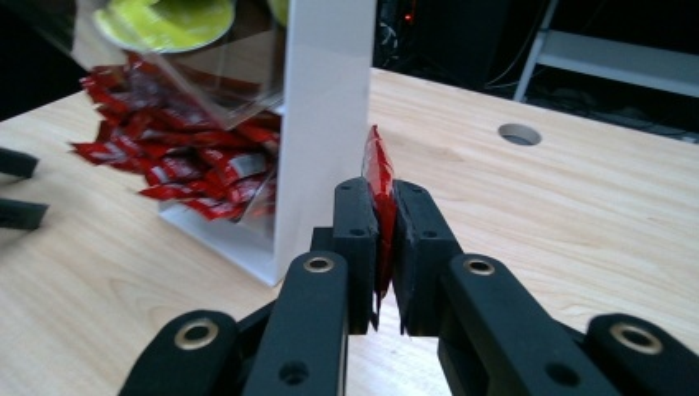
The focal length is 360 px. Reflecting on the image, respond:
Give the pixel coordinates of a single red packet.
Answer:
(379, 175)

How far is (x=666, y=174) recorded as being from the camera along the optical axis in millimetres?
376

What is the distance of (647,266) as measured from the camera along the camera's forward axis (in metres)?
0.284

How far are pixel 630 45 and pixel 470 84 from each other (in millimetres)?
737

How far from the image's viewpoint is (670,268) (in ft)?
0.931

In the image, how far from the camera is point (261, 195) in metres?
0.218

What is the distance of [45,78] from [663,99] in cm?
243.8

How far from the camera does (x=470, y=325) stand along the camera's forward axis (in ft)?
0.205

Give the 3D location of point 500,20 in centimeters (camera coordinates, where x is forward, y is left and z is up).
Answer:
(140.7, -59.8, 69.9)

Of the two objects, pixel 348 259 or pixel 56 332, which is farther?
pixel 56 332

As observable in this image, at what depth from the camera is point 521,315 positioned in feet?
0.192

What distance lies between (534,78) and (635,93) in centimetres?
46.8

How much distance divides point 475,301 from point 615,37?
209.3 cm

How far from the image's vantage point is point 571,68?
1.546 metres

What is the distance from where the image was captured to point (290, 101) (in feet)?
0.649

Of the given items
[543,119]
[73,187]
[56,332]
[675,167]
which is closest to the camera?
[56,332]

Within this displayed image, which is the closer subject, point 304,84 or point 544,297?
point 304,84

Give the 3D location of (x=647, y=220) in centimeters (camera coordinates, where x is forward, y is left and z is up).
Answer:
(32.3, -27.1, -2.1)
